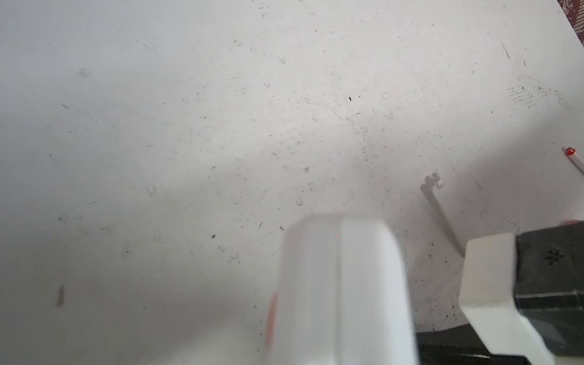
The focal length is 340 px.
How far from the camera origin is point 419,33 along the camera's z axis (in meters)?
0.317

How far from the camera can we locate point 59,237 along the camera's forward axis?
0.581 ft

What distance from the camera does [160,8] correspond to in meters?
0.226

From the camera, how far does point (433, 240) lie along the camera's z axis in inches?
9.98

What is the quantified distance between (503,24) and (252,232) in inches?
15.73

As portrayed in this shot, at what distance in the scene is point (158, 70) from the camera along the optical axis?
21.5 centimetres

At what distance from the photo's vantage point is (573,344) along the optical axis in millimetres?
99

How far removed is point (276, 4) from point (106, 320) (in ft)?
0.718

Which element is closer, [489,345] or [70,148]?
[489,345]

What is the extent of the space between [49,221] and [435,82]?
0.978 feet

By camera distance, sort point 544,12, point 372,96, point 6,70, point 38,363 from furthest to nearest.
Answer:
point 544,12
point 372,96
point 6,70
point 38,363

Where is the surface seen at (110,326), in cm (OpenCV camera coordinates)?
(-8.1, 6.1, 17.5)

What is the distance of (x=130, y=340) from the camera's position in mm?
176

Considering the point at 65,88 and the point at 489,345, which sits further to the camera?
the point at 65,88

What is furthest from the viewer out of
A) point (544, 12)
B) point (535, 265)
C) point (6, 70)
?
point (544, 12)

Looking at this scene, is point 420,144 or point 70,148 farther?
point 420,144

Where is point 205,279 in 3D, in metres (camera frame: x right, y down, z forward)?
(-0.044, 0.047, 0.193)

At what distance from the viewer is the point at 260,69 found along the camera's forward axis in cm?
24.0

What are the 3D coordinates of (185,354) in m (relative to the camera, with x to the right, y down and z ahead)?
(-0.050, 0.077, 0.181)

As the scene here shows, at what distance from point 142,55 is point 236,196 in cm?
9.7

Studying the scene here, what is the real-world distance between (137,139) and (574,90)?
20.55 inches

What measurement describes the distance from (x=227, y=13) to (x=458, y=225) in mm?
234

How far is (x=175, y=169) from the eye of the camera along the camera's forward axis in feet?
0.665
